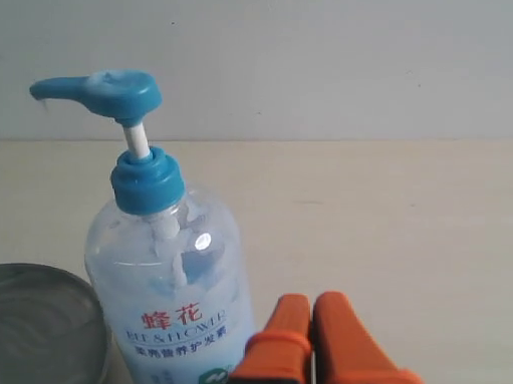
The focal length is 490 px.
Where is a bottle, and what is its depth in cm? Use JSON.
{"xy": [173, 293], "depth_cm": 25.9}
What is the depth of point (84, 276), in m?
0.499
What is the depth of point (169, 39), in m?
0.618
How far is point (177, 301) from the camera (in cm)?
26.1
